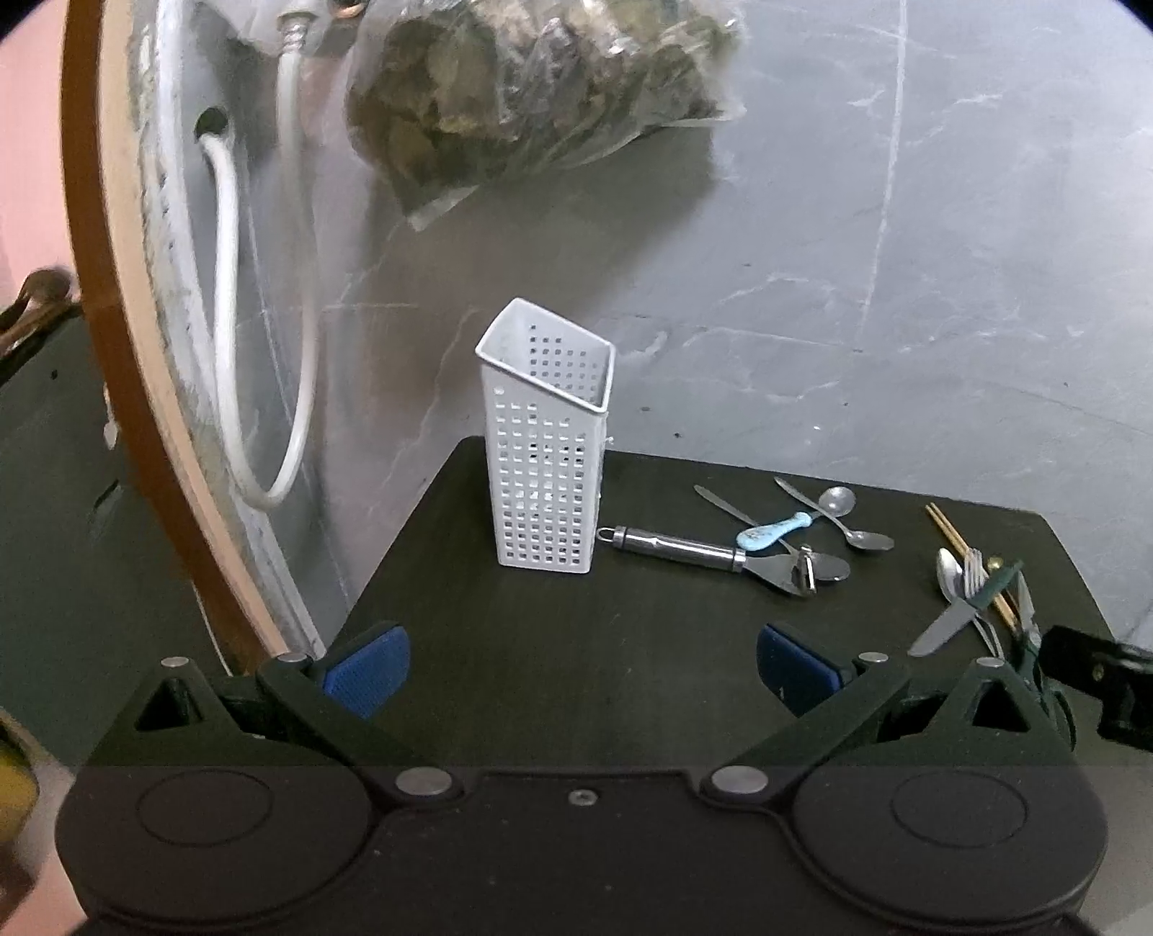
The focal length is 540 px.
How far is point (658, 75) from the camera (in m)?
0.246
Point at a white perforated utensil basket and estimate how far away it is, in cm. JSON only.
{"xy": [550, 489], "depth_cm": 35.6}
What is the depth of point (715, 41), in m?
0.235
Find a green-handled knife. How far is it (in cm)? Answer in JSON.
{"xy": [955, 618], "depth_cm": 35.4}
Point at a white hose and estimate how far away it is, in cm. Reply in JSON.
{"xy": [302, 245], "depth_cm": 39.6}
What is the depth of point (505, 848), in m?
0.046
